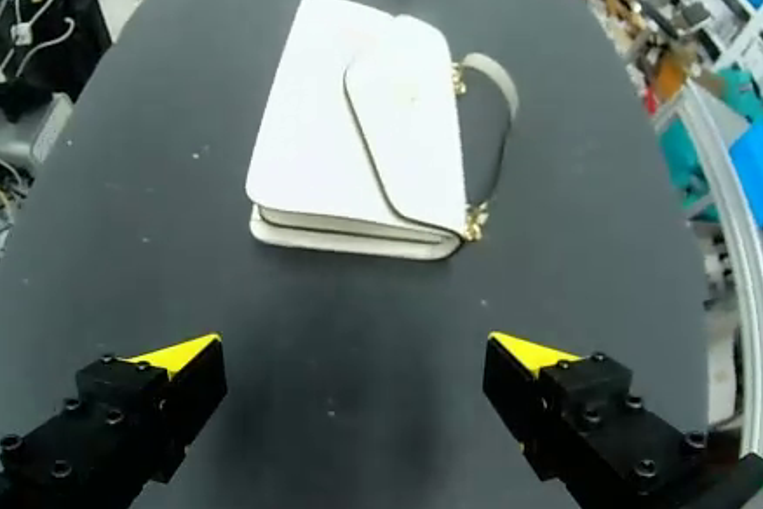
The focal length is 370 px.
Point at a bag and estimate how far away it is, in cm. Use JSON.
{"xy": [356, 166], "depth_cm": 21.0}
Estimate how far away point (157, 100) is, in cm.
27.9
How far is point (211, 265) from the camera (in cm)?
22.5
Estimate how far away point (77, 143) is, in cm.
24.7
